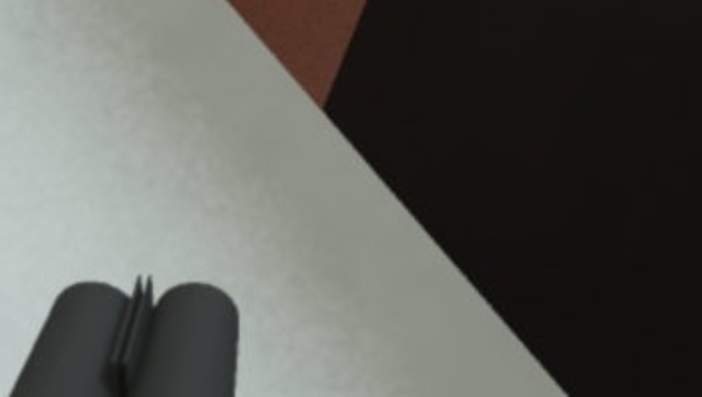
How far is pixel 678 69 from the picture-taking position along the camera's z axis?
511mm

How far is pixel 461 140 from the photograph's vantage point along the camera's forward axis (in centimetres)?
68.6

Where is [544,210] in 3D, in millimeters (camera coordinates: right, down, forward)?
(172, 12, 644)

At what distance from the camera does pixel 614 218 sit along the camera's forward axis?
0.593 metres

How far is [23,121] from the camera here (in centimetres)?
27.6

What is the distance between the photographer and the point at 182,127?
0.984 ft

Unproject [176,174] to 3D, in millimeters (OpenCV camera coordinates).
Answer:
(-74, -10, 285)

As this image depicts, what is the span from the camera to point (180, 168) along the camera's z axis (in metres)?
0.287

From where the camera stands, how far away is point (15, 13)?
0.309 meters

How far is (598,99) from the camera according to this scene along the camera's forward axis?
1.850ft

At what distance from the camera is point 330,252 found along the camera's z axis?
286 millimetres
